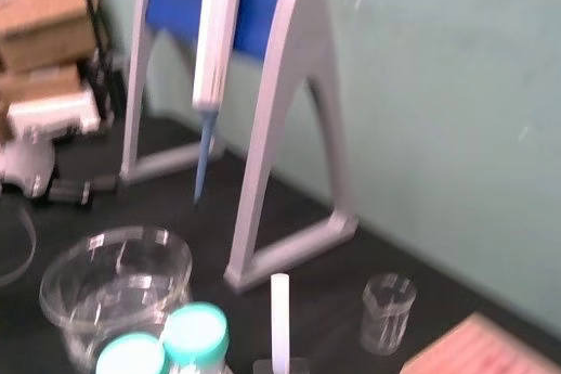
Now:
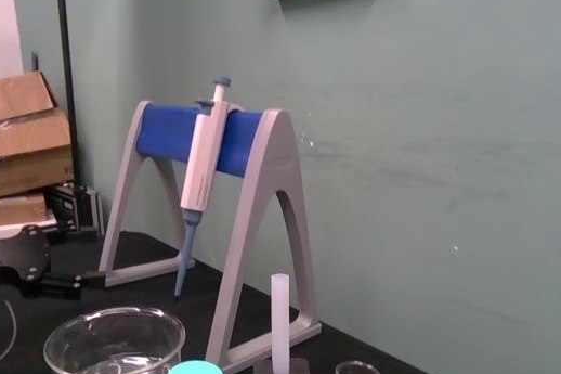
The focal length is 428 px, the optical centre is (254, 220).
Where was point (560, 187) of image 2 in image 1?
out of view
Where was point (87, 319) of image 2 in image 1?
[90, 246]
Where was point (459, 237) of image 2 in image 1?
[532, 117]
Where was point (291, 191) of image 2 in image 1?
[323, 78]
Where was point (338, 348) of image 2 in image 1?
[373, 255]
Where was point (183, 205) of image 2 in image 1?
[196, 99]
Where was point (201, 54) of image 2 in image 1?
out of view
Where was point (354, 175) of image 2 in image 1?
[409, 38]
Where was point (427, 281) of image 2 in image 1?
[484, 166]
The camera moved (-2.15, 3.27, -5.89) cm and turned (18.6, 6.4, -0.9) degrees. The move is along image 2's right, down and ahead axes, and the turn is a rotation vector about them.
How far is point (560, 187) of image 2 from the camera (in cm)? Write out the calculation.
Same point in image 1: out of view, so can't triangulate
Depth ≈ 55.3 cm
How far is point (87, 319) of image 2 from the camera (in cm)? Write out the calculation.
Same point in image 1: (90, 246)
Lens distortion: small
With the camera's turn undone = (90, 246) rotated by (-18.6, -6.4, 0.9) degrees = (15, 396)
Disparity in y = 396 - 319 = 77 px
Pixels from centre = 396 - 220 = 176 px
Depth = (focal length * move down - pixels from centre * move ahead) / disparity = (428 * 3.27 - 176 * (-5.89)) / 77 = (1399.56 - (-1036.64)) / 77 = 2436.2 / 77 = 31.6 cm
